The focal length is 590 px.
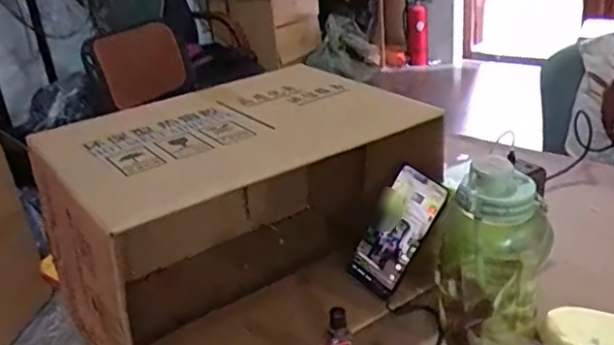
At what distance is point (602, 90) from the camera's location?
4.614ft

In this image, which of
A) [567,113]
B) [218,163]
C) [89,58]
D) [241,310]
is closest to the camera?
[218,163]

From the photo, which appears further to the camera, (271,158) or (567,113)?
(567,113)

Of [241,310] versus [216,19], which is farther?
[216,19]

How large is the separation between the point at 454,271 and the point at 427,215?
0.071 meters

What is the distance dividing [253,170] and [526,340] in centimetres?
35.8

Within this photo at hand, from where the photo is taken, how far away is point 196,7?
2814 millimetres

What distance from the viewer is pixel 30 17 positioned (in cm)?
194.5

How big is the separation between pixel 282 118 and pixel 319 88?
0.119m

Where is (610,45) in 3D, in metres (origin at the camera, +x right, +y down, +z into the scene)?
(0.728, -0.305, 1.421)

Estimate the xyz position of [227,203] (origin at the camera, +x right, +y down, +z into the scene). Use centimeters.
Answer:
(-11.6, 4.4, 86.0)

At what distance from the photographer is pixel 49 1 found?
196.7 cm

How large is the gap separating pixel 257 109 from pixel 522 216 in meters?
0.314

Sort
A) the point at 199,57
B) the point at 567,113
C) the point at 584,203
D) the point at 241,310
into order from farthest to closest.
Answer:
the point at 199,57
the point at 567,113
the point at 584,203
the point at 241,310

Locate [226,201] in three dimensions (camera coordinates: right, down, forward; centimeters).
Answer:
(-11.7, 4.1, 85.6)

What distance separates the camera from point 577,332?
651mm

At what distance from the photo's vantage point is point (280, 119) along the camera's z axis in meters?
0.655

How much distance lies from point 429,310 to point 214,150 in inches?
13.40

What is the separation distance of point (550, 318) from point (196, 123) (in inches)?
17.91

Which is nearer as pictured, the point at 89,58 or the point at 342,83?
the point at 342,83

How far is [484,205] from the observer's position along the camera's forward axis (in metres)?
0.591

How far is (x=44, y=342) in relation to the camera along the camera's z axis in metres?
1.813

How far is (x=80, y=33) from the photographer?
2109 mm
